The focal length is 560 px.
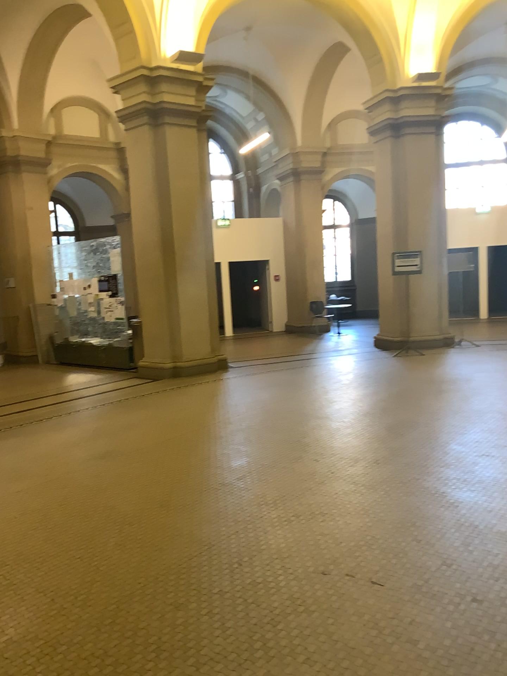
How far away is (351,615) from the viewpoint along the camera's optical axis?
2.51m

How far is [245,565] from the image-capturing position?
2.98 meters

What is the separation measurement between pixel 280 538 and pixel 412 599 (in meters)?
0.88

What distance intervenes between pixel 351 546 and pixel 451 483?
1.16 m

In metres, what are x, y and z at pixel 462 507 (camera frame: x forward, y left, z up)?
(3.53, -1.32, -1.11)

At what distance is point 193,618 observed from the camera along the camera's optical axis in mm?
2557

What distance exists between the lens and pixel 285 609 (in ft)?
8.44

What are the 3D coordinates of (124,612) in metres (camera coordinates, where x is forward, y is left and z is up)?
(2.62, 0.60, -1.32)

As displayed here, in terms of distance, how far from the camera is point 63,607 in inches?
106

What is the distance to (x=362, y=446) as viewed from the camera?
4789mm

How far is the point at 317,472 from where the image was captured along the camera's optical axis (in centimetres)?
427

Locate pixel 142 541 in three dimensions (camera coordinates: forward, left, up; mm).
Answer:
(3303, 647, -1242)

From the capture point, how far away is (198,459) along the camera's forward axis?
4.70 metres

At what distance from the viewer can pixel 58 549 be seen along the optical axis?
3.27m
